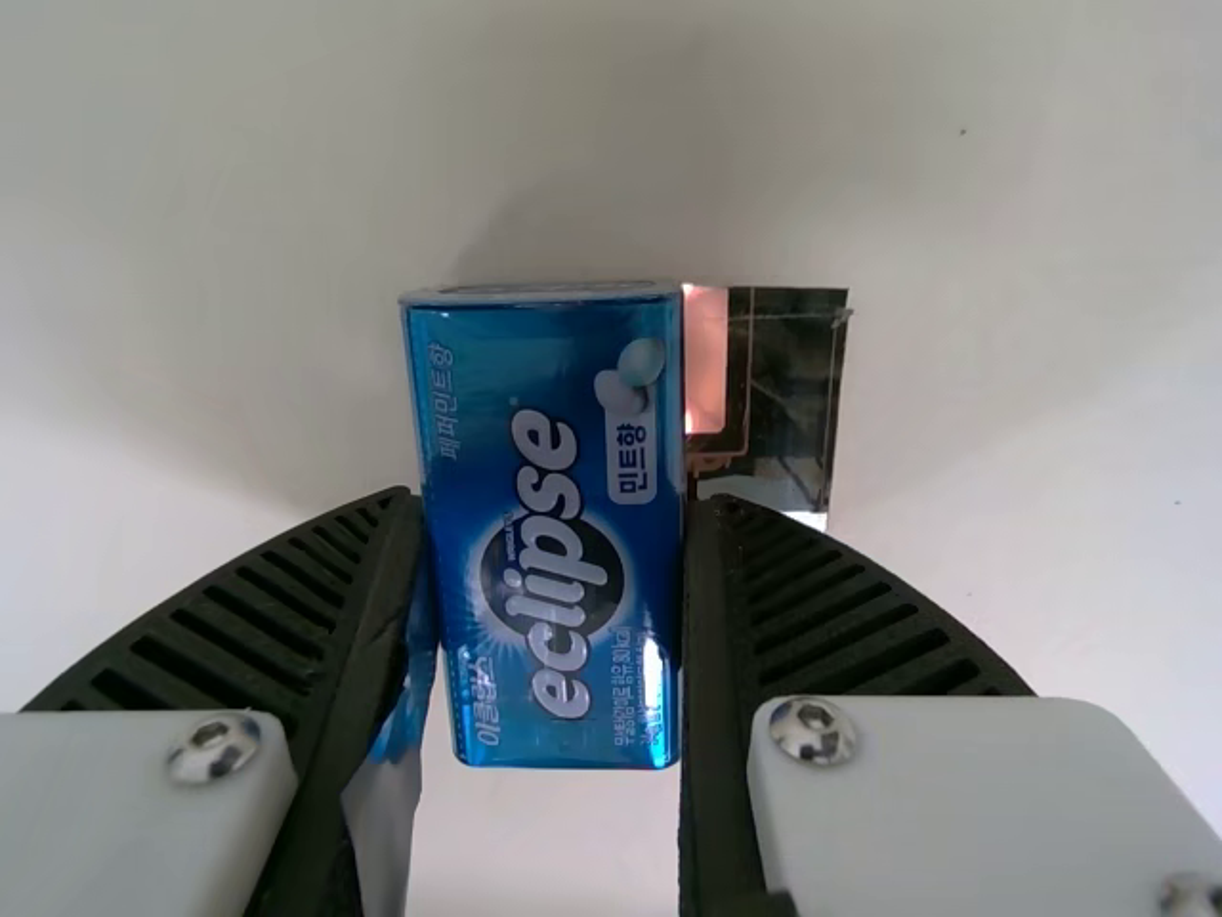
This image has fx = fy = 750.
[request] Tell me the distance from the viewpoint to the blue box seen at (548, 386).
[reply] The blue box seen at (548, 386) has a depth from the camera of 3.9 inches.
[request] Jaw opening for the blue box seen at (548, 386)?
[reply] The breadth of the blue box seen at (548, 386) is about 1.4 inches.
